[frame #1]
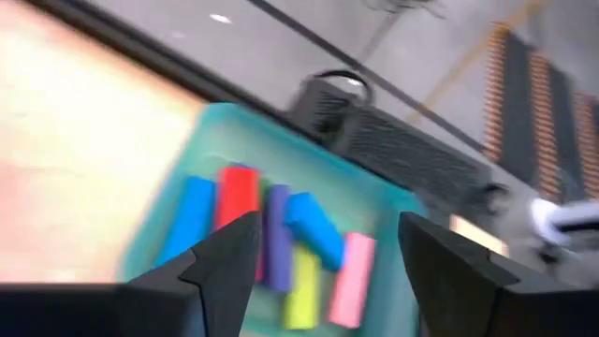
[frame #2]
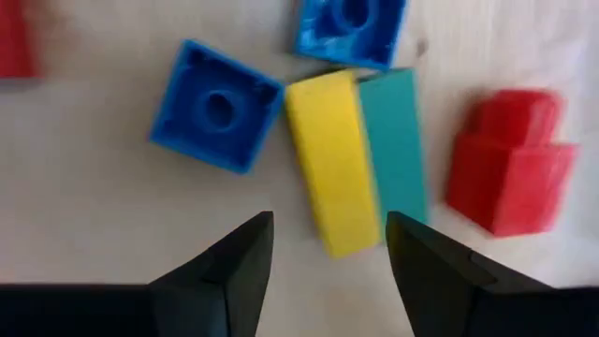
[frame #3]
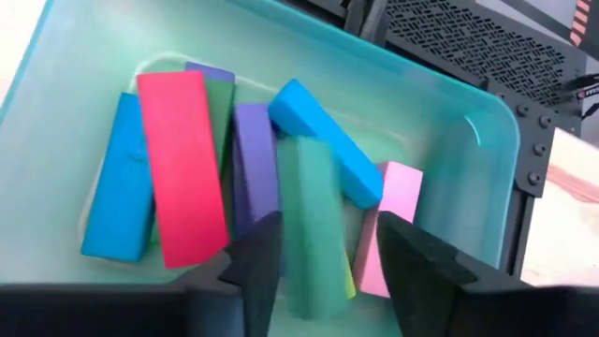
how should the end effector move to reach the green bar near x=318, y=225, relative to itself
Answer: 3 millimeters left, 13 millimeters down, 19 millimeters forward
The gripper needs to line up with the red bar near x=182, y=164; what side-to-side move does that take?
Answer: 56 millimeters left
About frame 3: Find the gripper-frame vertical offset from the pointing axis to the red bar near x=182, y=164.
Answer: 17 millimeters up
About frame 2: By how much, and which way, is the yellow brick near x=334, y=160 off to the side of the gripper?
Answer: 2 millimeters right
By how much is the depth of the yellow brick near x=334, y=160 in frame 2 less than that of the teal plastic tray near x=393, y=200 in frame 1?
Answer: 143 millimeters
